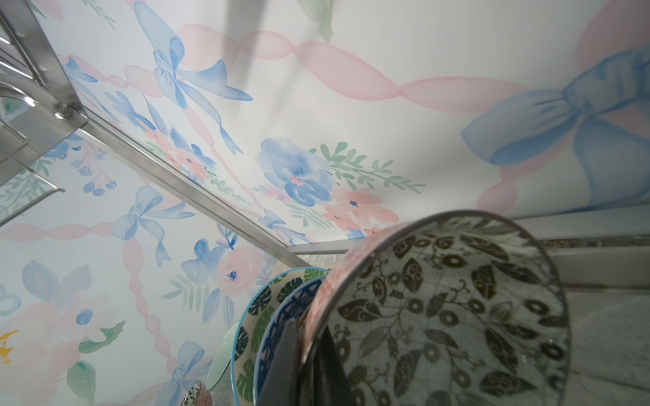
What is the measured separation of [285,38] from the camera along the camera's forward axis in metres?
0.191

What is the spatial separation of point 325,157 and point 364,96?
3.98 inches

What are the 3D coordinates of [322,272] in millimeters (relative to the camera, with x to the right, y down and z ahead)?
(-3, 60, 211)

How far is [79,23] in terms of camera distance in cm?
29.9

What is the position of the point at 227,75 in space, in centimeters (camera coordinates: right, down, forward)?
(-11.2, -13.8, 25.3)

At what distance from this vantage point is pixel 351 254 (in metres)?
0.084

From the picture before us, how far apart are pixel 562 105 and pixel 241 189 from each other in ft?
1.652

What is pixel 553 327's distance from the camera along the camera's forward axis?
105 mm

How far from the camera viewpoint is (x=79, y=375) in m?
0.457

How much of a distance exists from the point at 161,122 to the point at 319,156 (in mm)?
356

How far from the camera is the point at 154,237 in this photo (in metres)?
0.581

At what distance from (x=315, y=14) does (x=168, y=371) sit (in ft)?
2.482

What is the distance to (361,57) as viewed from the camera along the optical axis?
17.8 cm

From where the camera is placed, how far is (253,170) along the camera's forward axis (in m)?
0.415

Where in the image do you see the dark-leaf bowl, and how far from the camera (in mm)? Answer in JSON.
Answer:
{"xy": [457, 316], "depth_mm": 120}

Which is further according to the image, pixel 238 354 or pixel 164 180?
pixel 164 180

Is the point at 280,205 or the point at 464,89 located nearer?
the point at 464,89
